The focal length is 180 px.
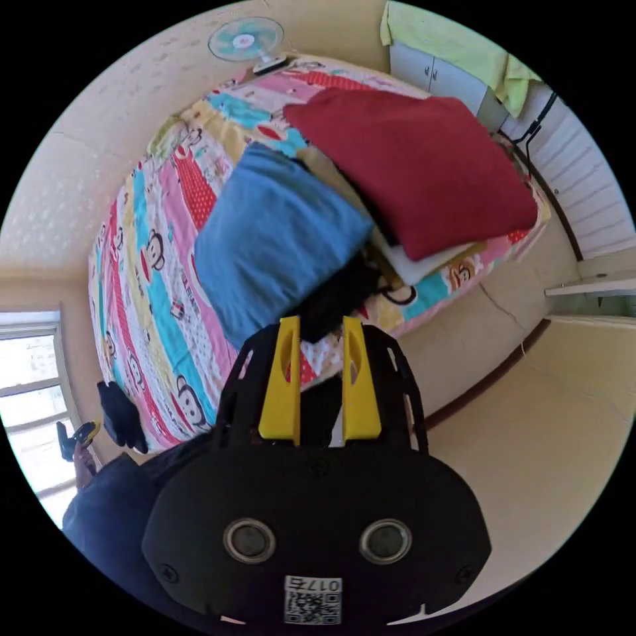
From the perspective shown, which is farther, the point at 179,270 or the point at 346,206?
the point at 179,270

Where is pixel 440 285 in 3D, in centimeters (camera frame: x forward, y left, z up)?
(33.8, -26.4, 8.0)

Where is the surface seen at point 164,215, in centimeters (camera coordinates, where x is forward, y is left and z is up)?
(50.1, 58.9, 41.9)

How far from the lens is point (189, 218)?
47.2 cm

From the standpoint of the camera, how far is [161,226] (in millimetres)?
506

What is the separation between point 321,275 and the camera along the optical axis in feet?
0.783

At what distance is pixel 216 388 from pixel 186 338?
0.597ft

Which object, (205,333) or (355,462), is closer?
(355,462)

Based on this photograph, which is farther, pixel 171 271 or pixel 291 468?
pixel 171 271

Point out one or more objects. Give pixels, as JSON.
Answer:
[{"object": "blue garment", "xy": [271, 238]}]

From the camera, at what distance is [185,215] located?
47.5 cm

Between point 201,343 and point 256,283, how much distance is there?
33.7cm

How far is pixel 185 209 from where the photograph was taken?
18.74 inches

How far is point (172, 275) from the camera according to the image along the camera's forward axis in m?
0.499

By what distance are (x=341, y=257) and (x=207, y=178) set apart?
2.035 ft

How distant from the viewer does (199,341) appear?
0.468 metres

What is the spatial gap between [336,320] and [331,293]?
0.067 metres

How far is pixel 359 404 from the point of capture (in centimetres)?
6.9
